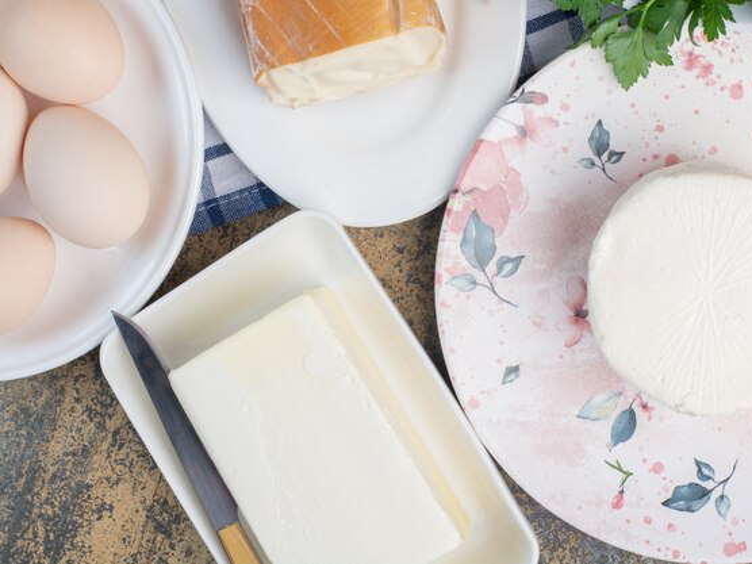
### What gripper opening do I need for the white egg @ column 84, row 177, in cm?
I'd estimate 4.3 centimetres.

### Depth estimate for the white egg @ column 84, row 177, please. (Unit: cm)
Maybe 44.4 centimetres.

